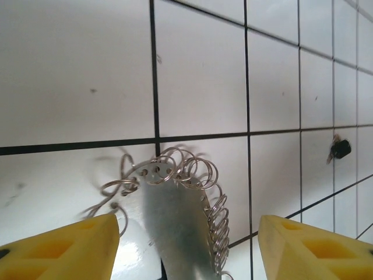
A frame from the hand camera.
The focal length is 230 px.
To reach the small dark-headed key located at <339, 149>, the hand has to go right.
The gripper's remaining advance to be level with the small dark-headed key located at <339, 149> is 228 mm.
